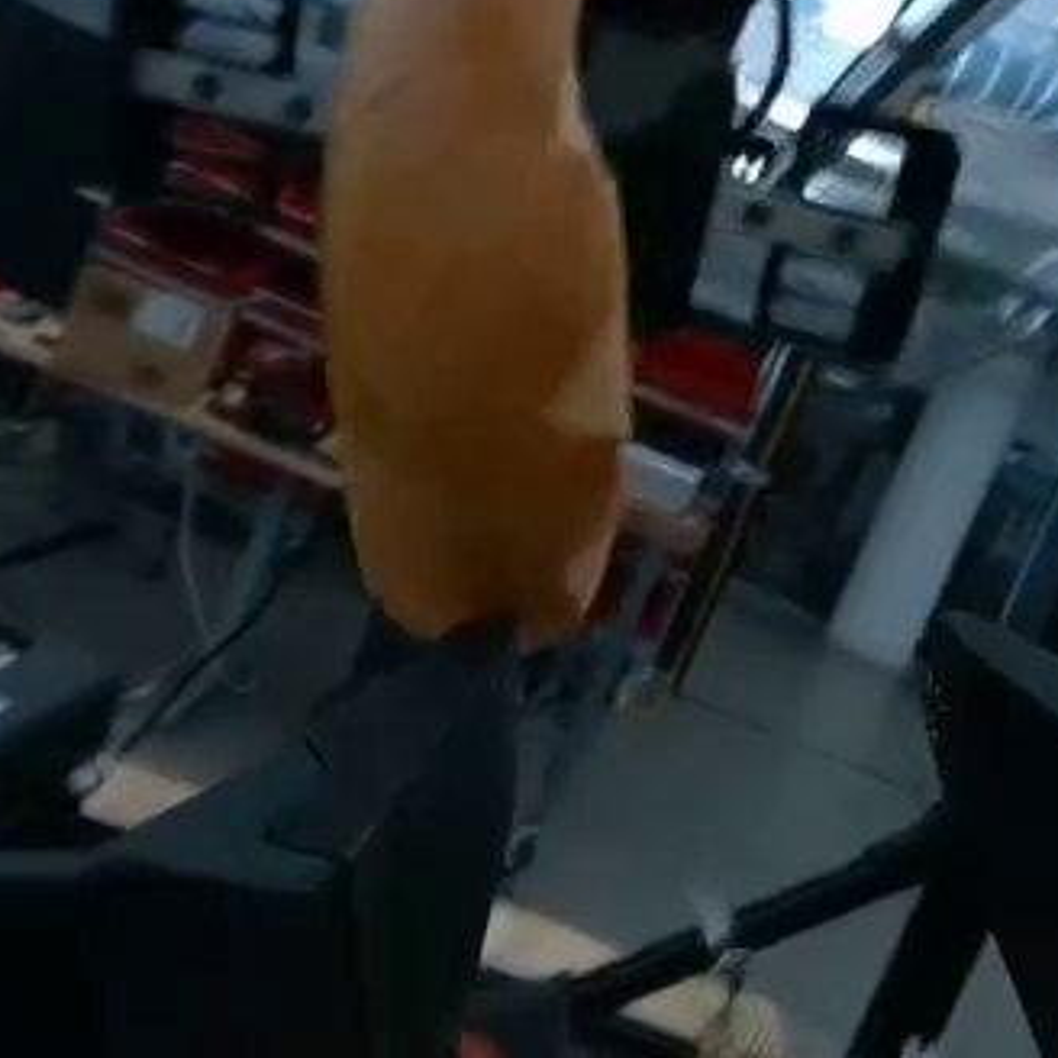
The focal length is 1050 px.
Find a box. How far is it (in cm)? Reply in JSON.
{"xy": [143, 327], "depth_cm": 267.8}
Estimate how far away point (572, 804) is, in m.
3.276
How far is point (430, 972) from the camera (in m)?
0.075
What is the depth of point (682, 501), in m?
2.752
